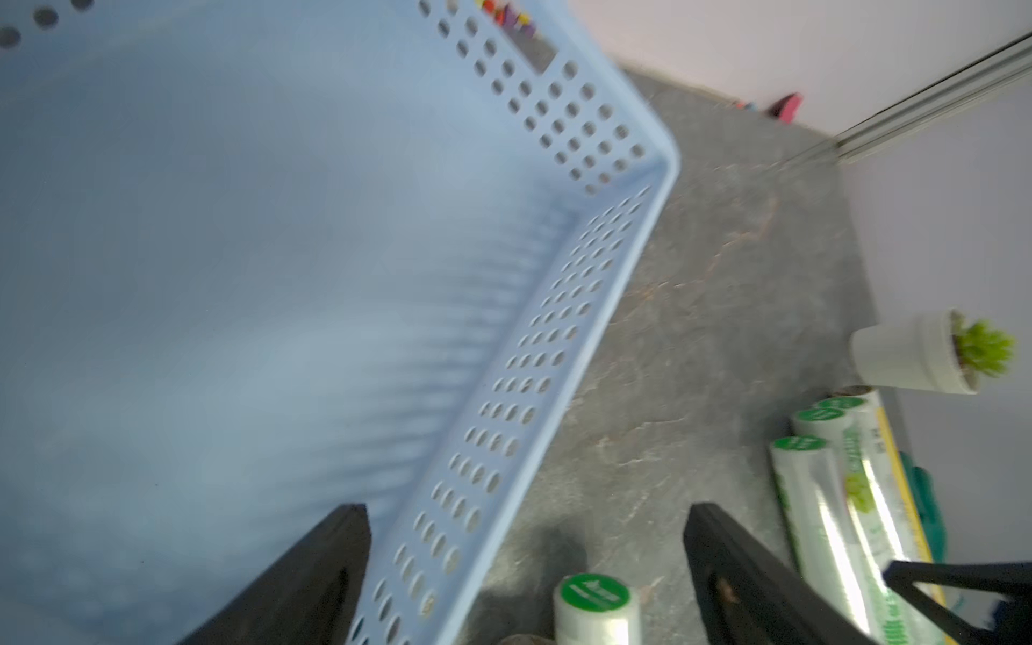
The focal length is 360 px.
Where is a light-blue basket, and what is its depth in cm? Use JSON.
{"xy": [328, 220], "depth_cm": 20.0}
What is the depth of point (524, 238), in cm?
25.8
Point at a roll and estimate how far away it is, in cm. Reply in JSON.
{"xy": [596, 603], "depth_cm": 19.9}
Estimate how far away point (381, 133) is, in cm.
22.3
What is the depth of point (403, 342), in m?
0.207
